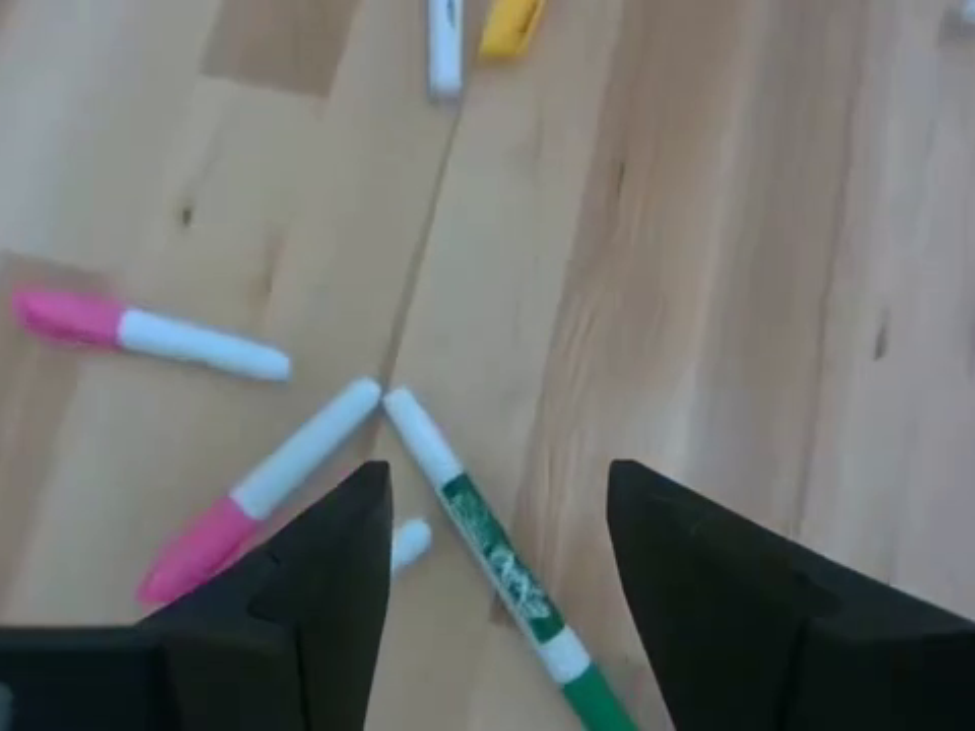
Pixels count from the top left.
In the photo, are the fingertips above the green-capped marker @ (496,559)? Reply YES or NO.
YES.

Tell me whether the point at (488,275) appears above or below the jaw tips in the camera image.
Above.

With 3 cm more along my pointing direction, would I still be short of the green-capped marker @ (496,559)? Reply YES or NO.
YES.

